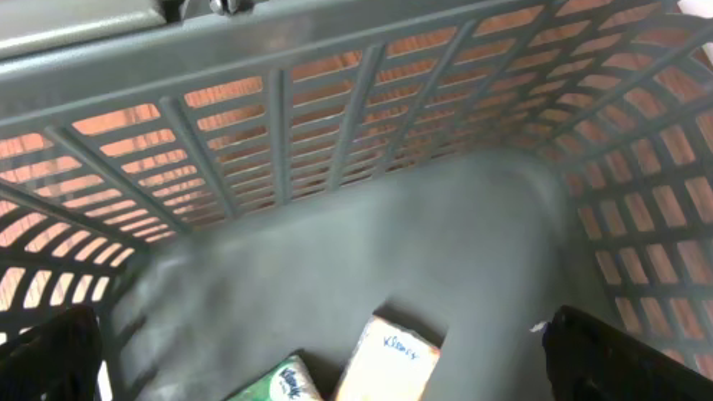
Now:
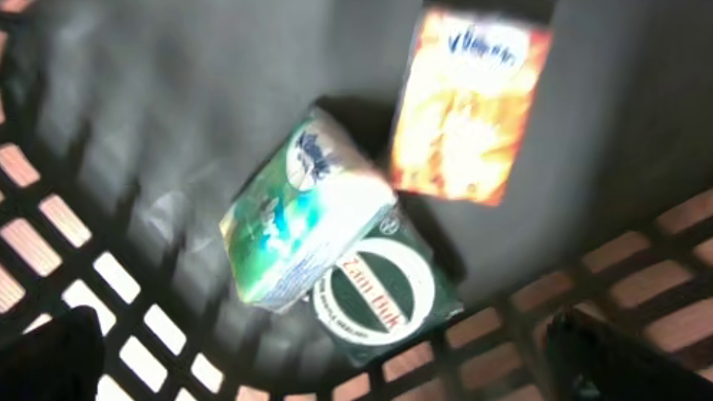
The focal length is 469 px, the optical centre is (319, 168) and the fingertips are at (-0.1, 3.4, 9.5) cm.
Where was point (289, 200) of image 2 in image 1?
out of view
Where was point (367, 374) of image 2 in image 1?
out of view
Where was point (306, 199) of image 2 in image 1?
out of view
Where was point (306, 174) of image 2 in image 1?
[284, 395]
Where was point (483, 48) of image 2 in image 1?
[402, 348]
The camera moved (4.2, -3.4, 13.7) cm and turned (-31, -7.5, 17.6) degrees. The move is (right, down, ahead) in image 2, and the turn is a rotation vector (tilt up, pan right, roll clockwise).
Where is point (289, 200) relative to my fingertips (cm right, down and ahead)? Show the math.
In image 1: out of view, so can't triangulate
Depth ≈ 18.6 cm
Right of the camera = (x - centre x) * depth / focal length = (289 - 319) * 18.6 / 469 = -1.2 cm
Down from the camera = (y - centre y) * depth / focal length = (200 - 168) * 18.6 / 469 = 1.3 cm
Offset = (right, down, depth) - fingertips = (-1.2, 1.3, 18.6) - (-0.1, 3.4, 9.5) = (-1.1, -2.1, 9.1) cm
Would closing now pinch that exact spot? no
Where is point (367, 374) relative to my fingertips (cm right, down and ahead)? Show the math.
In image 1: out of view, so can't triangulate
Depth ≈ 24.0 cm
Right of the camera = (x - centre x) * depth / focal length = (367 - 319) * 24.0 / 469 = 2.5 cm
Down from the camera = (y - centre y) * depth / focal length = (374 - 168) * 24.0 / 469 = 10.5 cm
Offset = (right, down, depth) - fingertips = (2.5, 10.5, 24.0) - (-0.1, 3.4, 9.5) = (2.6, 7.1, 14.5) cm
Would closing now pinch that exact spot? no
